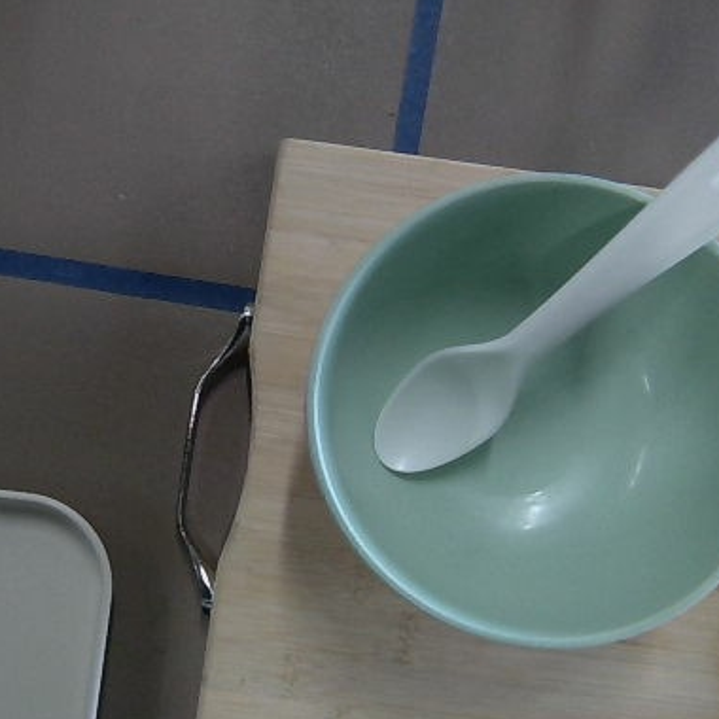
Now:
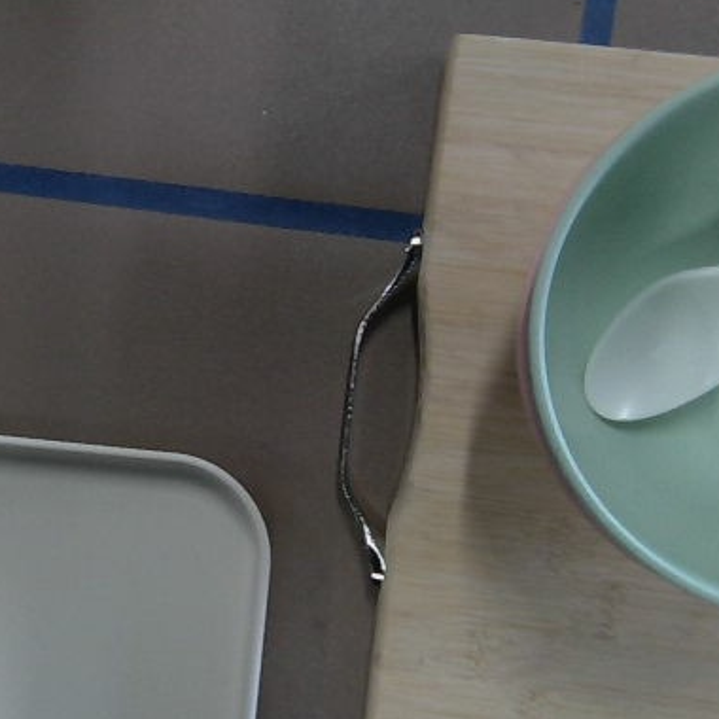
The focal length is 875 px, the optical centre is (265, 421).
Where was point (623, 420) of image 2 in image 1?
[406, 472]
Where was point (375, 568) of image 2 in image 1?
[205, 599]
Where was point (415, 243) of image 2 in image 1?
[246, 314]
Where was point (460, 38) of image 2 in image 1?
[287, 142]
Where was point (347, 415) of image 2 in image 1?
[187, 462]
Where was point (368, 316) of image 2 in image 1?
[205, 376]
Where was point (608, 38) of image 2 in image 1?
[416, 146]
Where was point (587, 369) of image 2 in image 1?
[376, 428]
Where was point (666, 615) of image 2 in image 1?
[455, 643]
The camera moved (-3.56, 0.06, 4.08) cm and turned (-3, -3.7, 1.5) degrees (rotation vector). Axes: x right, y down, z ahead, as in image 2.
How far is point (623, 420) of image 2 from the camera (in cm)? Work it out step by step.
Match in image 1: (406, 472)
Lens distortion: small
Corrected for the turn = (406, 472) rotated by (3, 3.7, -1.5) degrees = (465, 422)
Shift in x = 465 - 623 = -158 px
Pixels from centre = 465 - 265 = 200 px
Depth = (focal length * move right - pixels from centre * move ahead) / shift = (875 * (-3.56) - 200 * 4.08) / (-158) = (-3115 - 816) / (-158) = -3931 / (-158) = 24.9 cm
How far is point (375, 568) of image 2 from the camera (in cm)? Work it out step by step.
Match in image 1: (205, 599)
Lens distortion: small
Corrected for the turn = (205, 599) rotated by (3, 3.7, -1.5) degrees = (266, 552)
Shift in x = 266 - 375 = -109 px
Pixels from centre = 266 - 265 = 1 px
Depth = (focal length * move right - pixels from centre * move ahead) / shift = (875 * (-3.56) - 1 * 4.08) / (-109) = (-3115 - 4.08) / (-109) = -3119.08 / (-109) = 28.6 cm
